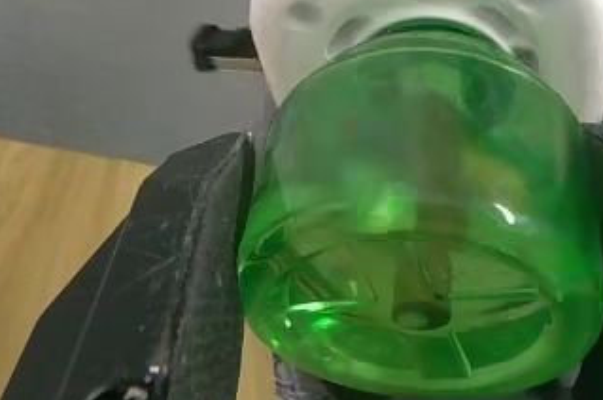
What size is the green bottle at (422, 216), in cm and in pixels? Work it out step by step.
Actual size ≈ 4.7 cm
Edge pixels: (422, 29), (422, 397)
Size in pixels = 397 - 29 = 368 px
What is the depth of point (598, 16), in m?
0.106
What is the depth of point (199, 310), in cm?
6.8
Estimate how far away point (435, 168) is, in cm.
8.0
